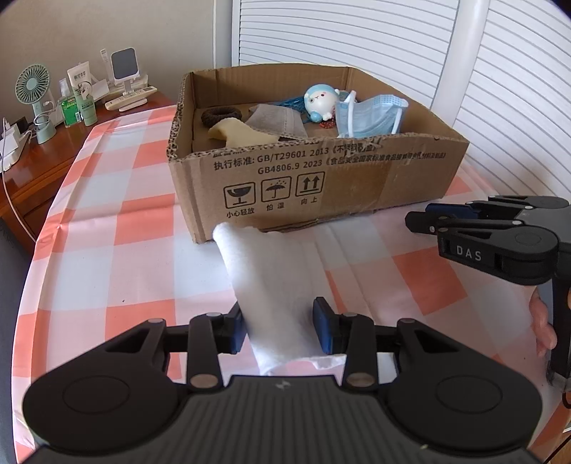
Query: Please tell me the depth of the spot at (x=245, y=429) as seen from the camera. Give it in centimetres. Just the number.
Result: 4.4
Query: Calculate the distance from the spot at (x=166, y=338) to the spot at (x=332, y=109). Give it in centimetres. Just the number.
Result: 30.1
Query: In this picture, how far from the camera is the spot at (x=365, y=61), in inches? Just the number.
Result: 18.3
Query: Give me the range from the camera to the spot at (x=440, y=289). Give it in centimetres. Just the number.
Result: 18.1
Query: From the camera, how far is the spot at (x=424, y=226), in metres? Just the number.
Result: 0.197
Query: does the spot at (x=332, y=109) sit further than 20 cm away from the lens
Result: Yes.
